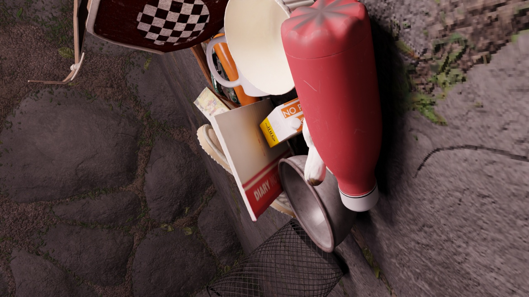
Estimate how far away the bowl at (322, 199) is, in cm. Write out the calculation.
Edge pixels: (281, 159), (334, 249)
Real size ≈ 14.9 cm
Size in the image = √((334 − 281)² + (249 − 159)²) = 104 px
Focal length ≈ 380 px
Distance = focal length × real size / size in the image = 380 × 14.9 / 104 = 54.4 cm
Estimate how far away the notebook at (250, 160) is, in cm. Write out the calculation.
Edge pixels: (211, 116), (256, 220)
Real size ≈ 17.6 cm
Size in the image = √((256 − 211)² + (220 − 116)²) = 113 px
Distance = focal length × real size / size in the image = 380 × 17.6 / 113 = 59.2 cm
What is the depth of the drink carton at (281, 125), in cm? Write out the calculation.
Edge pixels: (262, 131), (302, 112)
Real size ≈ 6.4 cm
Size in the image = √((302 − 262)² + (131 − 112)²) = 44 px
Distance = focal length × real size / size in the image = 380 × 6.4 / 44 = 55.3 cm
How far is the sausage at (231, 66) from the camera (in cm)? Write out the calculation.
Edge pixels: (215, 35), (252, 103)
Real size ≈ 14.9 cm
Size in the image = √((252 − 215)² + (103 − 35)²) = 77 px
Distance = focal length × real size / size in the image = 380 × 14.9 / 77 = 73.5 cm
